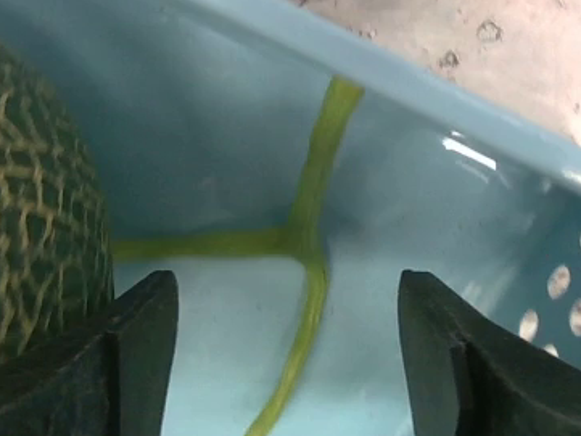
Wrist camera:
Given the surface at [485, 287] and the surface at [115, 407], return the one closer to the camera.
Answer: the surface at [115, 407]
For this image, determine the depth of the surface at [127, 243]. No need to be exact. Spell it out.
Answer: nineteen centimetres
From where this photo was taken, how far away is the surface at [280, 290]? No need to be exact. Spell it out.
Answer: nineteen centimetres
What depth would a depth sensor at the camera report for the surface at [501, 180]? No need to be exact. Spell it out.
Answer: seventeen centimetres
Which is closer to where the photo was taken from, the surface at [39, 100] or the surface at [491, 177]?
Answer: the surface at [39, 100]
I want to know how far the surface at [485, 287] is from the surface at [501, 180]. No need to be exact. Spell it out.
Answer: three centimetres
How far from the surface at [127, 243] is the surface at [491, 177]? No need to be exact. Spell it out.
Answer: eleven centimetres
